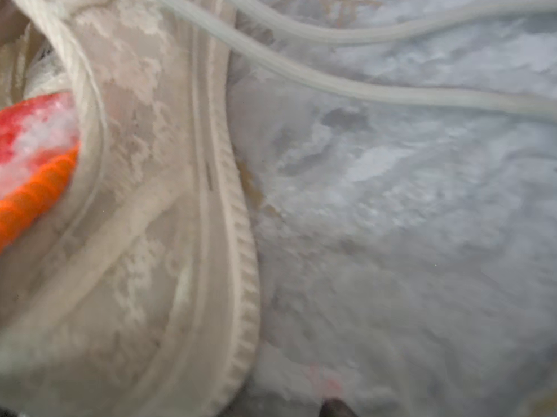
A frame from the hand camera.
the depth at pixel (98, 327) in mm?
70 mm
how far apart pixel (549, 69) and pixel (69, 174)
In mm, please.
131 mm
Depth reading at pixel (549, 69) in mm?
130 mm
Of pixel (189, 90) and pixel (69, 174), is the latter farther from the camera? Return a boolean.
false
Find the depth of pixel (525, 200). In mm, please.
121 mm
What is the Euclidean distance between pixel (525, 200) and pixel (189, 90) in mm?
94 mm
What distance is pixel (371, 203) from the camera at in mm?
130 mm
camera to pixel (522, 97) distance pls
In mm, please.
127 mm
